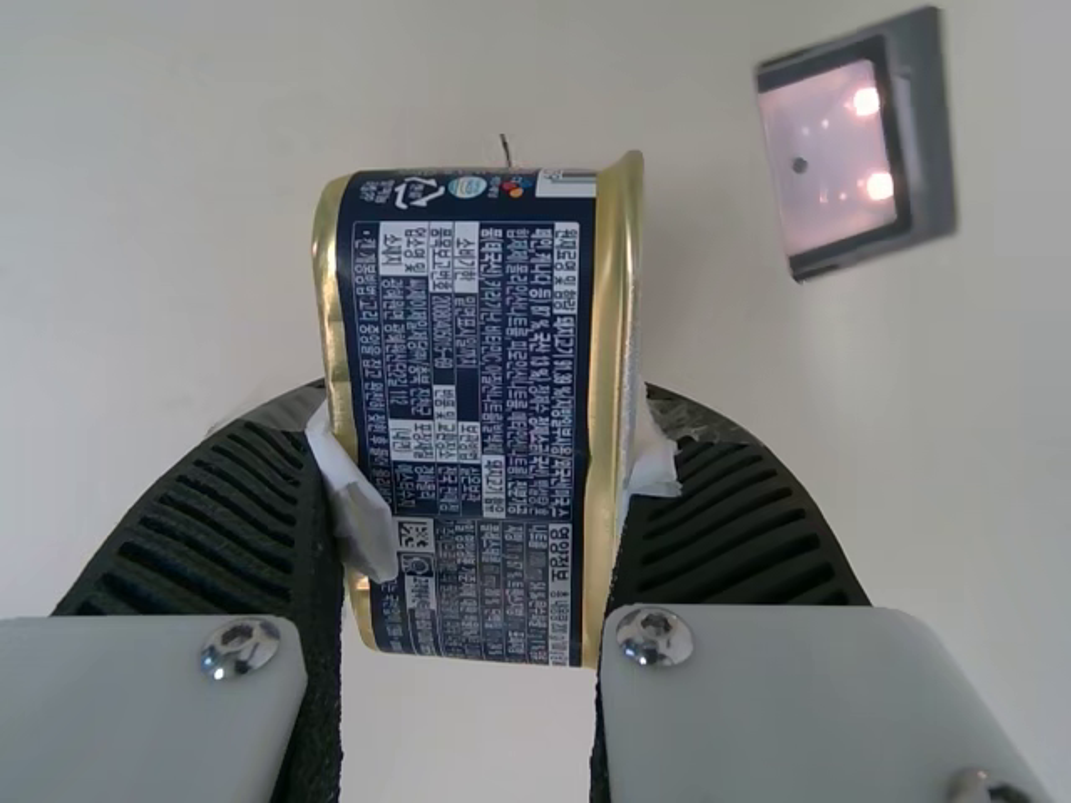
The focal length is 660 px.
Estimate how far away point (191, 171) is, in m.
0.166
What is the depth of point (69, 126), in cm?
16.0
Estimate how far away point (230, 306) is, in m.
0.178
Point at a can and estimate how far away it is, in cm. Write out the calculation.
Location: (469, 552)
Edge pixels: (472, 169), (526, 663)
Apparent size = sqrt((526 - 472)**2 + (663 - 169)**2) = 497 px
Physical size ~ 7.9 cm
Distance = focal length * physical size / apparent size = 660 * 7.9 / 497 = 10.5 cm
